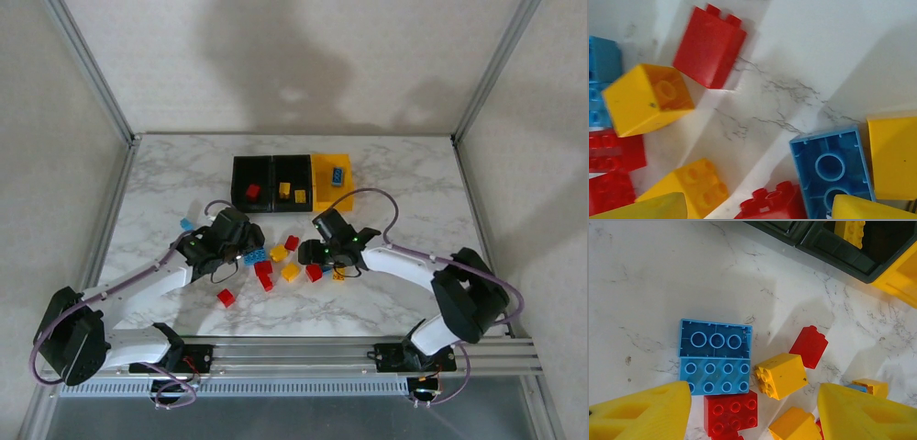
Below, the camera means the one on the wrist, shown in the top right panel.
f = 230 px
Prompt: Please say if the upturned blue brick at pixel (832,176) is on the left or right of the tool.
Options: right | left
Response: right

Prompt: After going 40 millimetres forward, am I still short of the upturned blue brick at pixel (832,176)?
Options: No | Yes
Response: No

